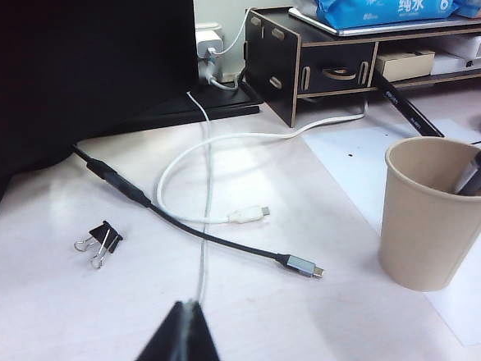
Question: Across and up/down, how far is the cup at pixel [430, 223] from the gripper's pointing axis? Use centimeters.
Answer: 13.6 centimeters right, 6.6 centimeters down

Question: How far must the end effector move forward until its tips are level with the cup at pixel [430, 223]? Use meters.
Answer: 0.124 meters

